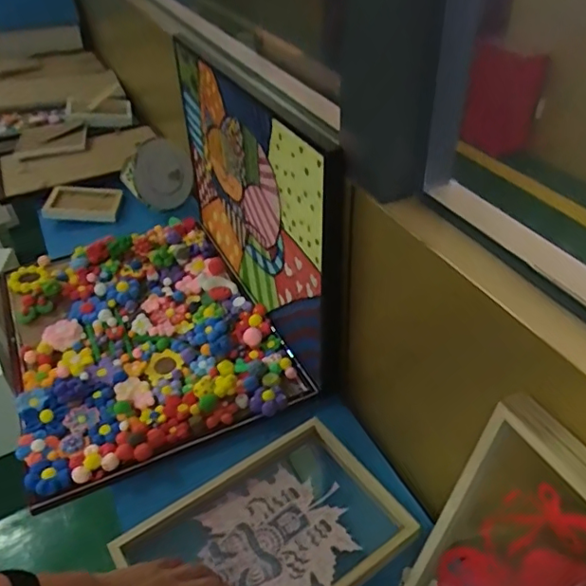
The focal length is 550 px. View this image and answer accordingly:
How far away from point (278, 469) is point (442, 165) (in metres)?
0.424

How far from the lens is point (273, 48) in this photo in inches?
40.06

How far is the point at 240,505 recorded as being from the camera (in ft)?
2.202

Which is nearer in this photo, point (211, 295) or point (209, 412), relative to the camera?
point (209, 412)

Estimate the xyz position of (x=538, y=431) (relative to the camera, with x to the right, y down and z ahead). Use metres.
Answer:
(0.187, 0.106, 0.421)

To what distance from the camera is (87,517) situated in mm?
1585

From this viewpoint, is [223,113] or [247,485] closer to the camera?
[247,485]

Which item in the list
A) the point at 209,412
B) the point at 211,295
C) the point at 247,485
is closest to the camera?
the point at 247,485

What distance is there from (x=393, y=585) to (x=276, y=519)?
0.150 meters

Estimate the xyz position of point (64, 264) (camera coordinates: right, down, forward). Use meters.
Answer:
(-0.450, -0.057, 1.090)

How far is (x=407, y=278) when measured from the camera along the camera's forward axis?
704 mm

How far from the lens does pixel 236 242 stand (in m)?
1.023

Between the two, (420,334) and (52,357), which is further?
(52,357)

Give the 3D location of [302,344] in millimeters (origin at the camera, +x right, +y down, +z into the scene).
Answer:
(15, 79, 843)

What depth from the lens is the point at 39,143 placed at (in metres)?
1.642

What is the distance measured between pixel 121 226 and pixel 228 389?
2.133ft

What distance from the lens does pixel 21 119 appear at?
1.948m

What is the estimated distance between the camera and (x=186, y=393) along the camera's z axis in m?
0.812

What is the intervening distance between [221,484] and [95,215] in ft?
2.561

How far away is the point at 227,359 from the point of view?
0.858 meters

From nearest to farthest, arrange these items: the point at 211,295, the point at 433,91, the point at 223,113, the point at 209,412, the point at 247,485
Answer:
the point at 433,91 < the point at 247,485 < the point at 209,412 < the point at 223,113 < the point at 211,295

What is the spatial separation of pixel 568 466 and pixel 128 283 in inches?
31.79

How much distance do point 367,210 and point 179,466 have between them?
0.419 metres
